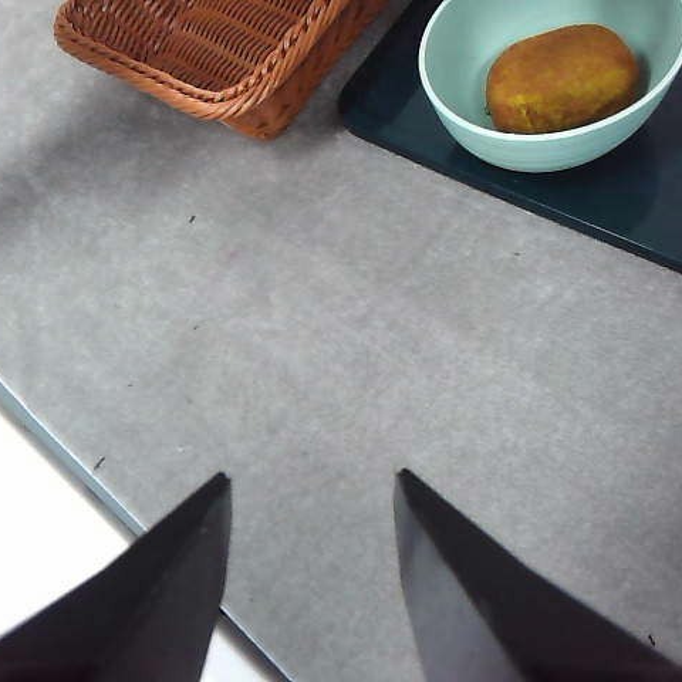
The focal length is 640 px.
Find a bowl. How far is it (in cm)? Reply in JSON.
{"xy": [466, 34], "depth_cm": 34.3}
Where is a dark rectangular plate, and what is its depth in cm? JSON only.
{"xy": [669, 198], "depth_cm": 31.0}
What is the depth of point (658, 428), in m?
0.276
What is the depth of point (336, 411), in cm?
32.3
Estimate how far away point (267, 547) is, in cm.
30.8
